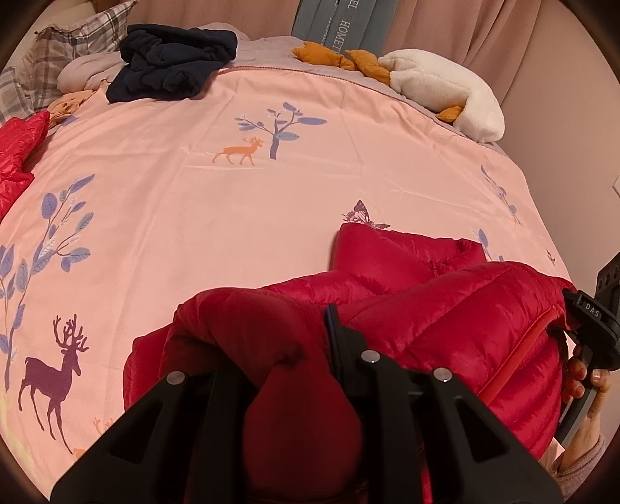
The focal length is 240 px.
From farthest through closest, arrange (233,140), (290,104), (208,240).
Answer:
1. (290,104)
2. (233,140)
3. (208,240)

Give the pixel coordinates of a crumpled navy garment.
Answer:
[170,65]

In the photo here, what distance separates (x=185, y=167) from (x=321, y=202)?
172mm

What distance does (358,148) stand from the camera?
0.375 meters

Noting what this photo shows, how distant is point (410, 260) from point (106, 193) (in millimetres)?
340

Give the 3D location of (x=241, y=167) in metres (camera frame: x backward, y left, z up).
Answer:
(-0.273, 0.081, 0.104)

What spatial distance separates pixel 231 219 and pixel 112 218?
0.438ft

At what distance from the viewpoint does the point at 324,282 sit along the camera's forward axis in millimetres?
173

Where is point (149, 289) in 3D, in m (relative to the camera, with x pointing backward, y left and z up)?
(-0.160, 0.126, -0.029)

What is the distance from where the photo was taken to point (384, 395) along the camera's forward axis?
6.1 centimetres

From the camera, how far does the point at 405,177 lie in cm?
35.9

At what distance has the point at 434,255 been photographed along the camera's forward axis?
227mm

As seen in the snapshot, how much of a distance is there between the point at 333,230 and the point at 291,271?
0.069m

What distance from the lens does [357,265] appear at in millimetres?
189

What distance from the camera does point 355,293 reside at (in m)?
0.171

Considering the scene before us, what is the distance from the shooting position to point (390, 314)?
0.408 ft

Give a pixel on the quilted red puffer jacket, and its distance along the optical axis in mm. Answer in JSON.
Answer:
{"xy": [445, 310], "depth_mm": 130}

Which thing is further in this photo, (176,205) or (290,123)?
(290,123)
